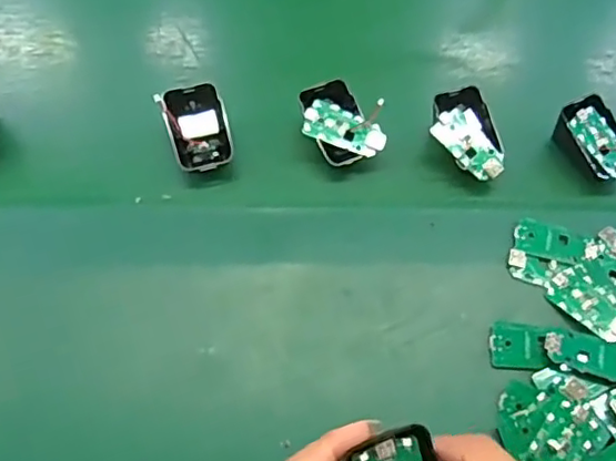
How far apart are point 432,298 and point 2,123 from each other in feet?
1.24

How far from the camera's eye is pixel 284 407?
1.400 feet

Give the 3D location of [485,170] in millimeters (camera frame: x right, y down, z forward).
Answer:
(144, -48, 496)

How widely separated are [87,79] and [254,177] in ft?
0.56

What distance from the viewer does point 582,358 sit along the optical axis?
428 mm

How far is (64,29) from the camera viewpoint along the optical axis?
1.991 ft

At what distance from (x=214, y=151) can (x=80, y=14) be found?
0.690ft

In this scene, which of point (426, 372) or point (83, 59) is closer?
point (426, 372)

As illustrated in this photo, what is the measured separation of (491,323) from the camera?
1.476 feet

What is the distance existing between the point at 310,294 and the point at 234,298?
5.3 centimetres

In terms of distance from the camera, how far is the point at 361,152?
50.6 centimetres

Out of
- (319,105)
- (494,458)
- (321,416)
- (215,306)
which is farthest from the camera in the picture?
(319,105)

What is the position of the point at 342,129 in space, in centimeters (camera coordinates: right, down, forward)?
(3.1, -8.1, 51.3)

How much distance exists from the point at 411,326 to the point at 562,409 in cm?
11.6

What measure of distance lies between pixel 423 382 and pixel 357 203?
155 mm

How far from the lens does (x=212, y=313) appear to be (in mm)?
463

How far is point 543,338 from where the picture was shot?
1.436ft

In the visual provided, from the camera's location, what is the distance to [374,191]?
0.52m

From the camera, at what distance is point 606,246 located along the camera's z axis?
47.0 centimetres

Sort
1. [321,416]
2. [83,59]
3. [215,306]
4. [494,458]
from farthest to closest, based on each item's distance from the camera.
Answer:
1. [83,59]
2. [215,306]
3. [321,416]
4. [494,458]

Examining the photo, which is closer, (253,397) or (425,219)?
(253,397)

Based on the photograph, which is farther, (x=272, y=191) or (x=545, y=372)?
(x=272, y=191)

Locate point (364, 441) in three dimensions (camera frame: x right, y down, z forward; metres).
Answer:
(0.028, 0.098, 0.295)
